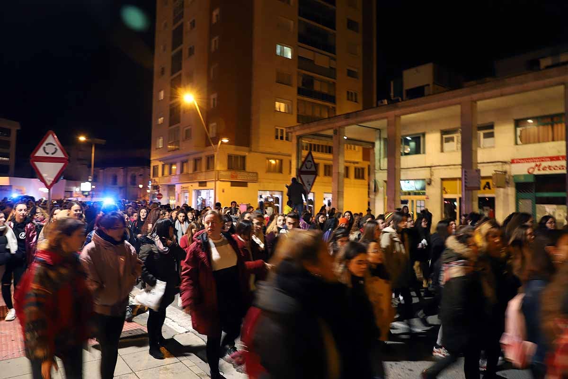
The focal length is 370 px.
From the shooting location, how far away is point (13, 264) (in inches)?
254

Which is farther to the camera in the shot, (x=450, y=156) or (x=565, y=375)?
(x=450, y=156)

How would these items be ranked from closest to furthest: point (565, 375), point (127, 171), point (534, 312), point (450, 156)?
point (565, 375)
point (534, 312)
point (450, 156)
point (127, 171)

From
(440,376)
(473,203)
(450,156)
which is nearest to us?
(440,376)

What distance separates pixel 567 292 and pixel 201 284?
3.33 m

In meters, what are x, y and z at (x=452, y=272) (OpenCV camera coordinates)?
(1.65, 0.81, 3.62)

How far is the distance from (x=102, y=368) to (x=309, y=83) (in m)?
38.6

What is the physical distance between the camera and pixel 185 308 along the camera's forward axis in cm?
410

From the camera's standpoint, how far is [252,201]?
3638cm

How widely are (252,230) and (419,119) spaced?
18.7 metres

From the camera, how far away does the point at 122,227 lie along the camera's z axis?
383 cm

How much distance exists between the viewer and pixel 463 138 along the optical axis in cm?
1714

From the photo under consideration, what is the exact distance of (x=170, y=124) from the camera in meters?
42.8

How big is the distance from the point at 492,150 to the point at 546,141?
7.70ft

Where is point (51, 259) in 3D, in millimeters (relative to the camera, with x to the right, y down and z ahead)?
(-1856, 561, 2965)

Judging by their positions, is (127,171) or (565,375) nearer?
(565,375)

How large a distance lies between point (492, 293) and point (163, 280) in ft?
12.4

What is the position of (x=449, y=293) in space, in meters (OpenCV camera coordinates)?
(1.61, 1.02, 3.62)

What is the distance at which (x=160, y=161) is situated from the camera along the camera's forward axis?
150 feet

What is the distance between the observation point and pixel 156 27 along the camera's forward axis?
159 ft

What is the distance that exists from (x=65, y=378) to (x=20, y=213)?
4864mm

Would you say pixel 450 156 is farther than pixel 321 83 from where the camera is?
No

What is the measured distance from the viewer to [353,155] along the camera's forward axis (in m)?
40.7
